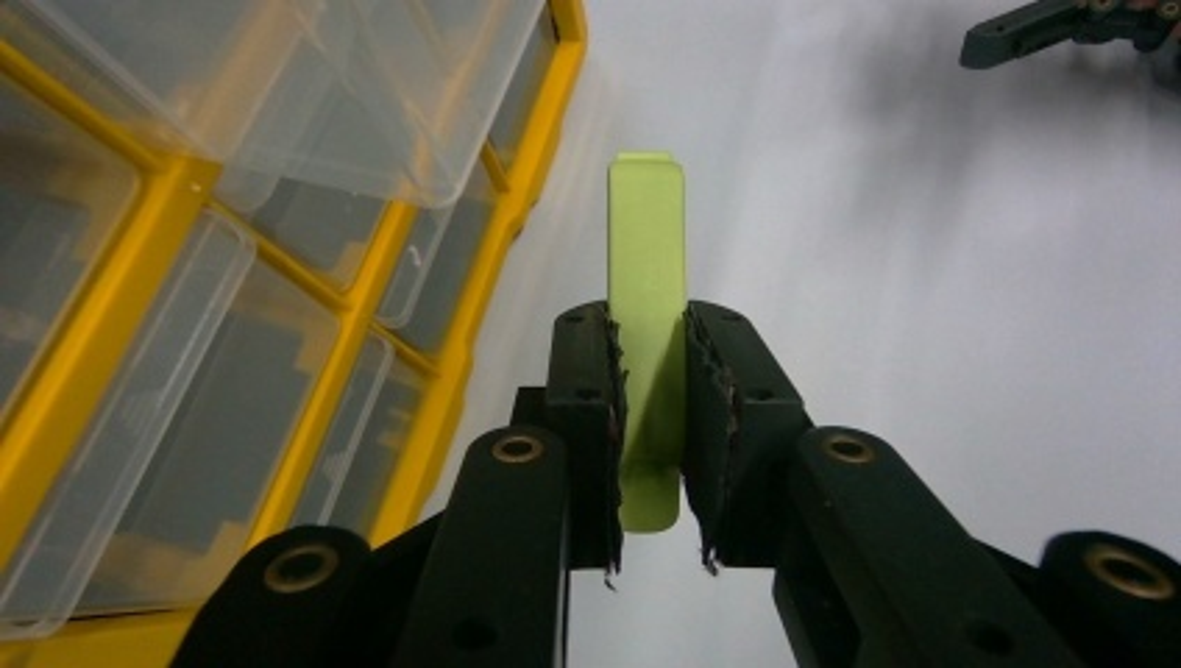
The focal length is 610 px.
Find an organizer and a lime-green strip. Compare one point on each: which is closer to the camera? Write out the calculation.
Organizer: at (257, 237), depth ≈ 19.3 cm
Lime-green strip: at (644, 246), depth ≈ 10.2 cm
Depths: 10.2 < 19.3
Answer: lime-green strip
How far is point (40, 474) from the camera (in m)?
0.14
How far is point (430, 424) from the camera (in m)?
0.33
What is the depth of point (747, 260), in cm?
36.0
